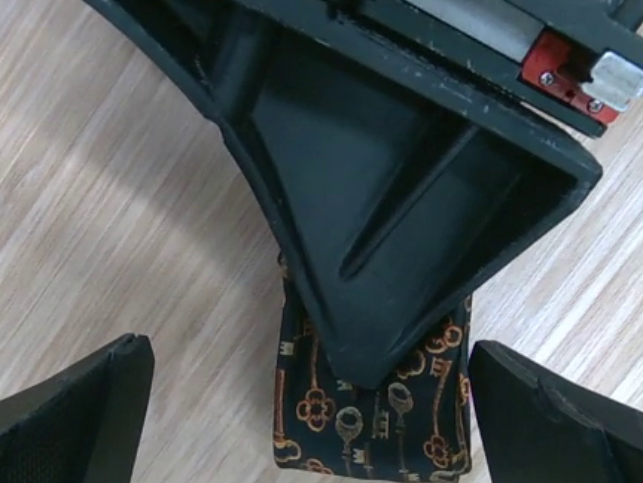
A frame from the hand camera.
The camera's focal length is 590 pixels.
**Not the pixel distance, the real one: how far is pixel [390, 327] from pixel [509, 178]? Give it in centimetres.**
~4.4cm

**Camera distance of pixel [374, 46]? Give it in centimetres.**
8.8cm from the camera.

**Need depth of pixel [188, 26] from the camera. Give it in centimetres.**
I'd say 9.9cm.

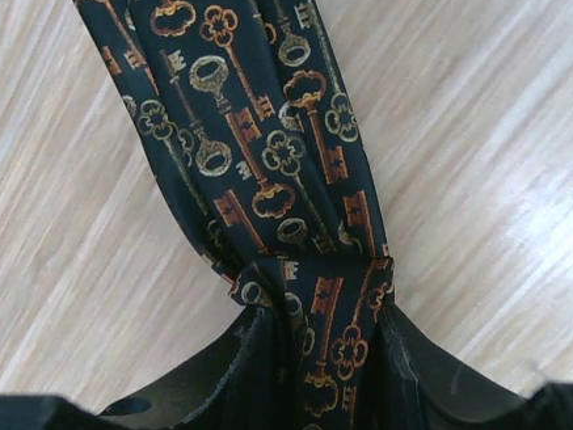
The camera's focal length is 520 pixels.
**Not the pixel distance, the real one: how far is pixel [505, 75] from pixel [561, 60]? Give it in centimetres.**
~1.4cm

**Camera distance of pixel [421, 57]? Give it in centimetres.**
13.5cm from the camera.

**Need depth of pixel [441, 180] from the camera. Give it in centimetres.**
I'd say 13.9cm.

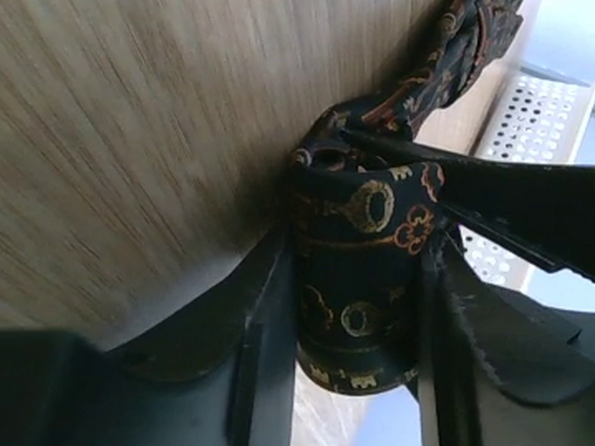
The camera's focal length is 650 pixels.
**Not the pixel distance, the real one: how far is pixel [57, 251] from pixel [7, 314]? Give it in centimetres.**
~0.9cm

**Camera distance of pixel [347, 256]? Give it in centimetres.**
12.5cm from the camera.

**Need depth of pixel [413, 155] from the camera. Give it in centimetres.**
I'd say 14.0cm.

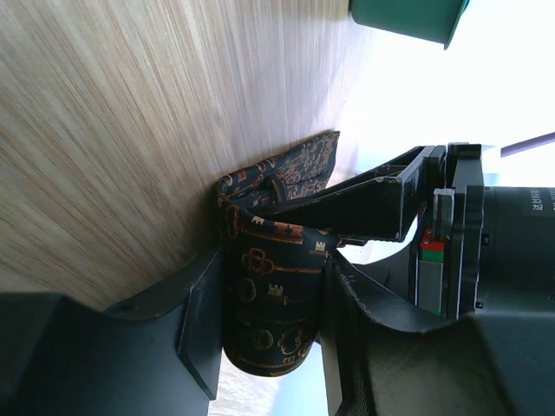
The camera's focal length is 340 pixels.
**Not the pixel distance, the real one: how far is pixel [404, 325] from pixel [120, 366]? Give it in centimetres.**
~4.8cm

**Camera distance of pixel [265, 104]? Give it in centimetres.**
16.9cm from the camera.

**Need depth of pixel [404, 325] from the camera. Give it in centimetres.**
I'd say 6.3cm.

